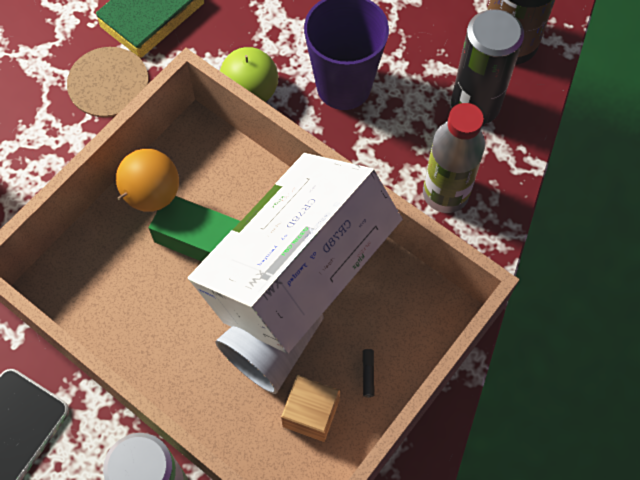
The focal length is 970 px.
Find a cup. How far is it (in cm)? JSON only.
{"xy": [345, 42], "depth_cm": 101.8}
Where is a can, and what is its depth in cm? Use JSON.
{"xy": [488, 61], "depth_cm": 91.1}
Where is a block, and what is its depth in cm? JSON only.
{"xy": [310, 408], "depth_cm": 85.6}
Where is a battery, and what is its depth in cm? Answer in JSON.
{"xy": [368, 373], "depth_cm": 90.0}
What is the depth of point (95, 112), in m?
1.023
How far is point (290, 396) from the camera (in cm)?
86.0
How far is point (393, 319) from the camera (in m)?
0.932
